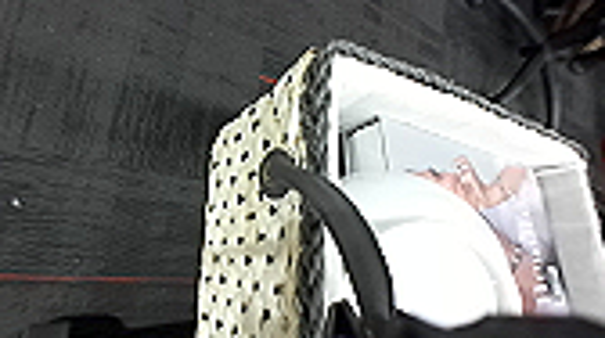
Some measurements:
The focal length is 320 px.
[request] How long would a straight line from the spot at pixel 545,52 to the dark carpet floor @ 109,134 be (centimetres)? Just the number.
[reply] 142.6
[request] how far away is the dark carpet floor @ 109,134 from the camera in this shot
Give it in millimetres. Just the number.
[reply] 558
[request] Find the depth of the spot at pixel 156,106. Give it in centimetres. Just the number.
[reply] 60.0
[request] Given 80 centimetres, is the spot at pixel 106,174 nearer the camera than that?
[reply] Yes
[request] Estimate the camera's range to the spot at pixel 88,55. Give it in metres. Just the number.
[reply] 0.545
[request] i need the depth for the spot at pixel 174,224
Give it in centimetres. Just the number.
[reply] 60.5
